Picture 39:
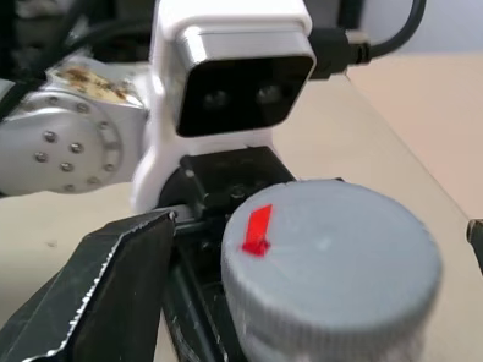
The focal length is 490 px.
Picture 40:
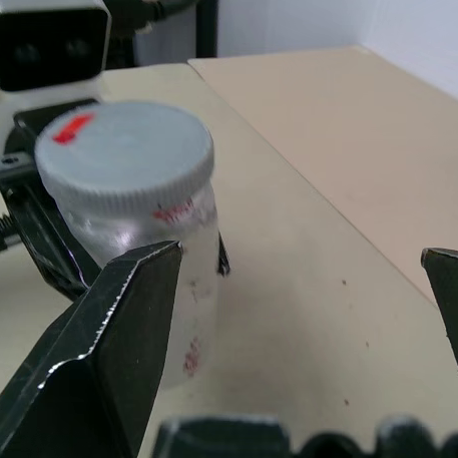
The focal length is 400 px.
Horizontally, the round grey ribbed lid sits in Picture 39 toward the right.
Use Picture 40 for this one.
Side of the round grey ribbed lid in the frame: left.
